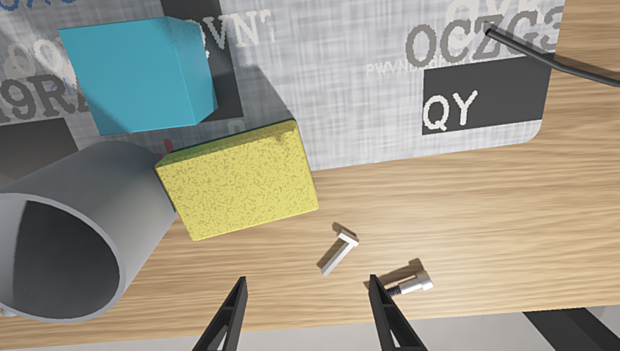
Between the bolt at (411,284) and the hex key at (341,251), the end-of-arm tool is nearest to the hex key.
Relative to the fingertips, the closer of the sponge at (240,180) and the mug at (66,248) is the sponge.
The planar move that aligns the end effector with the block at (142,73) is 77 mm to the left and 101 mm up.
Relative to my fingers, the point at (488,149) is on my right.
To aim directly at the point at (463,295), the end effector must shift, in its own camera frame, down.
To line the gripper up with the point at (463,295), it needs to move 144 mm to the right.
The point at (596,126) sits 237 mm from the gripper's fingertips.
